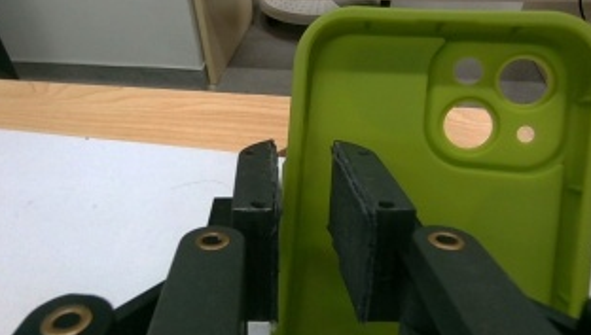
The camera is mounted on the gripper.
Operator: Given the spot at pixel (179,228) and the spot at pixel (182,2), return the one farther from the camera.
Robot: The spot at pixel (182,2)
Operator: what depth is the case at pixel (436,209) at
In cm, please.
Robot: 11.5 centimeters
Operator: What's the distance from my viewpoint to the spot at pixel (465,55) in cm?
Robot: 10.9 centimeters
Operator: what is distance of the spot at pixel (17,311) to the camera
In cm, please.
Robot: 18.0 centimeters
